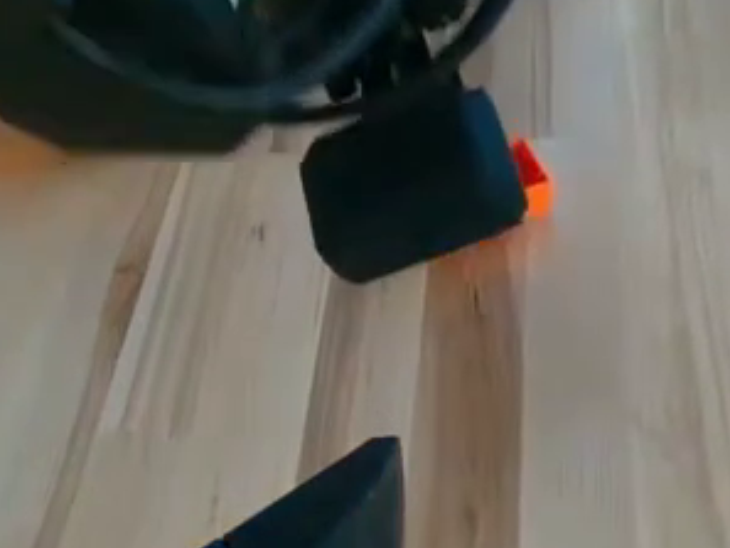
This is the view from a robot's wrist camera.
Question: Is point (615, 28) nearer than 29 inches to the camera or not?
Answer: yes

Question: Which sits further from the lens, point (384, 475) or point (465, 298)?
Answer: Point (465, 298) is farther.

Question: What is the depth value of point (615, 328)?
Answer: I'd say 13.0 inches.

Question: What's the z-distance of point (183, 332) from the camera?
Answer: 14.6 inches or so.

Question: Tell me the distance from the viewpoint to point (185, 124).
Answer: I'd say 6.6 inches.

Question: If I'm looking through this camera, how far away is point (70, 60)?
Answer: Approximately 6.1 inches.

